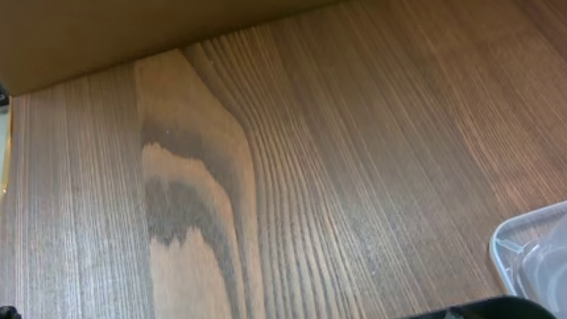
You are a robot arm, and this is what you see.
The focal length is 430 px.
the spot at pixel [263, 59] range from camera:
43.1 cm.
the spot at pixel [120, 240] to the spot at pixel [330, 311] straight line:
17.9 cm.
the spot at pixel [474, 158] to the spot at pixel [330, 311] depth separation:
5.2 cm.
